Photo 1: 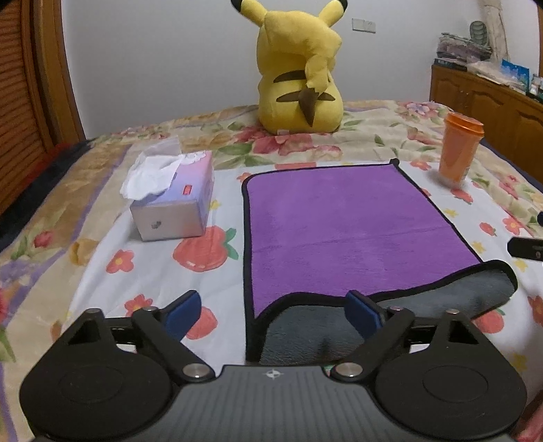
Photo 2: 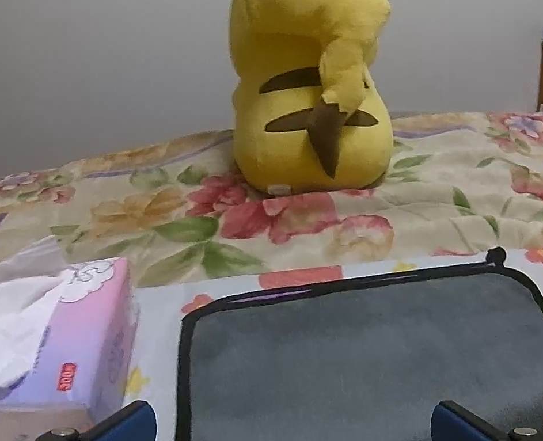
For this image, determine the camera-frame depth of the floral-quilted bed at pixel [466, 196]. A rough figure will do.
~0.57 m
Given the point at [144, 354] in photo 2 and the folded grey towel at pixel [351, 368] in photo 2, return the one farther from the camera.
The point at [144, 354] in photo 2
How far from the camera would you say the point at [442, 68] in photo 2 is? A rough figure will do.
~1.55 m
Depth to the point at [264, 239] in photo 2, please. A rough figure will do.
~0.49 m
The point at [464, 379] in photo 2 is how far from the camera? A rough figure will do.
~0.24 m
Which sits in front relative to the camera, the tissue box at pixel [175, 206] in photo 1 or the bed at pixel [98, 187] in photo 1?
The tissue box
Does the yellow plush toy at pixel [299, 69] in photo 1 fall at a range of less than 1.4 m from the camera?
Yes
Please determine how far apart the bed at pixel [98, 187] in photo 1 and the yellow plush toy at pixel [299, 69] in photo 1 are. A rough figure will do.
~0.54 m
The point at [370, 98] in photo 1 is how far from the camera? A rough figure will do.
~1.57 m
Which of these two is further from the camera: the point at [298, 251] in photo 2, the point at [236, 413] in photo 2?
The point at [298, 251] in photo 2
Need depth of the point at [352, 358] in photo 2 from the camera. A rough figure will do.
~0.27 m
